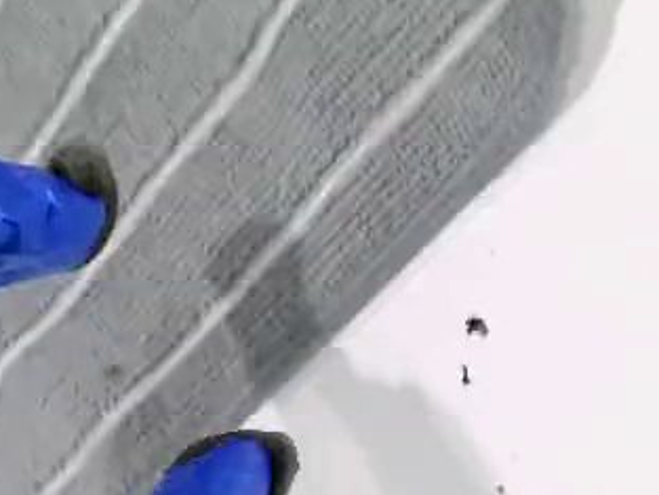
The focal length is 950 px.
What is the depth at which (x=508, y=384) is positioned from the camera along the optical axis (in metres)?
0.156

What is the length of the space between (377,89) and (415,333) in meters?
0.042

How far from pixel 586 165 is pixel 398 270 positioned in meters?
0.035

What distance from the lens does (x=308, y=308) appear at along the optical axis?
0.167 meters

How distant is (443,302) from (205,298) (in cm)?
4.4

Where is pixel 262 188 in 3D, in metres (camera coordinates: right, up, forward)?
(-0.011, 0.010, 0.158)

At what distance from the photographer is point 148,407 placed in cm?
18.8

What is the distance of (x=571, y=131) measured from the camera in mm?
145

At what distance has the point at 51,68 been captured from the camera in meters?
0.173

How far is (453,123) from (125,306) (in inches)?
2.95

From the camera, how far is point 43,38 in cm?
17.4

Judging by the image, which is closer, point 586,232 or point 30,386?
point 586,232

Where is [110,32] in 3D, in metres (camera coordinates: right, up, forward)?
(-0.037, 0.036, 0.167)

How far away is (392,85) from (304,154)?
0.018 m

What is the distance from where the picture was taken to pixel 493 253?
6.06 inches

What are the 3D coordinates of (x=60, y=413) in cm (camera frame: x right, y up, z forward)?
(-5.7, -3.5, 19.8)

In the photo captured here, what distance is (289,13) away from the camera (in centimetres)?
15.1

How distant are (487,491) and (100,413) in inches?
3.23

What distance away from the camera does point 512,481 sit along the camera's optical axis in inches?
6.22
